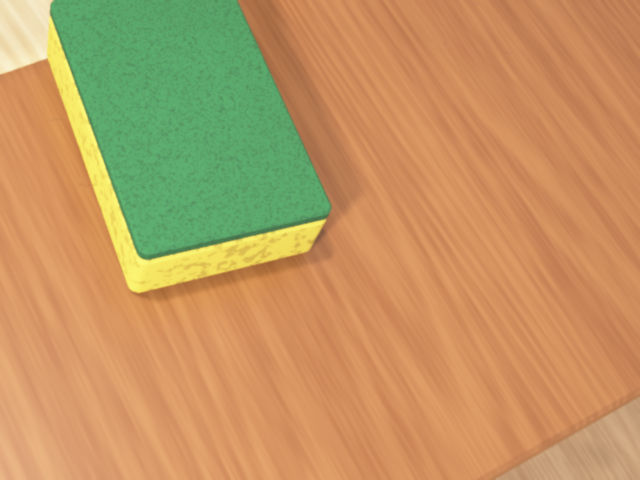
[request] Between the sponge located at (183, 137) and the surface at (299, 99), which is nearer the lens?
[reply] sponge located at (183, 137)
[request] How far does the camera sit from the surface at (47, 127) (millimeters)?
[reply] 375
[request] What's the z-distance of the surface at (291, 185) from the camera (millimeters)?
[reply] 354
